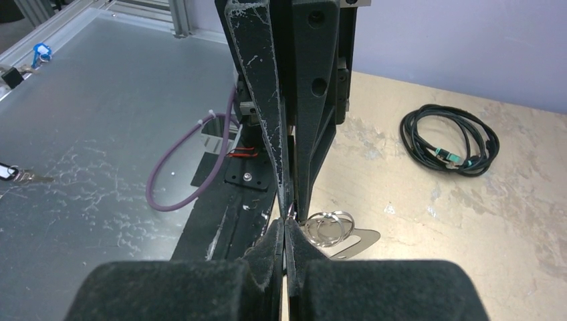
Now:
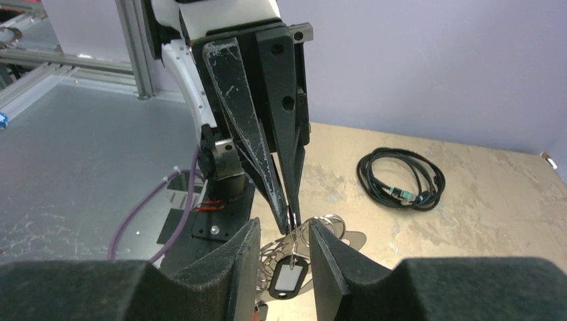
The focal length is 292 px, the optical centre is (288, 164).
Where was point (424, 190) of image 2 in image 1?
[473, 154]
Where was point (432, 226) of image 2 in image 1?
[477, 194]
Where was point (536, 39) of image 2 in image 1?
out of view
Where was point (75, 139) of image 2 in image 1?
[114, 76]
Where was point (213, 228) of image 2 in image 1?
[246, 175]
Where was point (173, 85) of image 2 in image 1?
[213, 23]
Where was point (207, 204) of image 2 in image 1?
[241, 151]
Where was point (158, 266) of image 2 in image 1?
[191, 207]
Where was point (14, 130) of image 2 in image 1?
[58, 63]
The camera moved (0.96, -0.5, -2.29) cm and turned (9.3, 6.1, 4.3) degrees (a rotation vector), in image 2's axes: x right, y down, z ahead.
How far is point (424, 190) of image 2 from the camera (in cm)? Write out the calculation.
In image 1: (473, 154)
Lens distortion: small
With the camera's turn undone = (473, 154) rotated by (-9.3, -6.1, -4.3) degrees = (433, 189)
Disparity in x = 433 - 424 = 9 px, too small to triangulate
Depth ~ 59.6 cm
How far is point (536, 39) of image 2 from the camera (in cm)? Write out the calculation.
In image 1: out of view, so can't triangulate
Depth ~ 58.4 cm
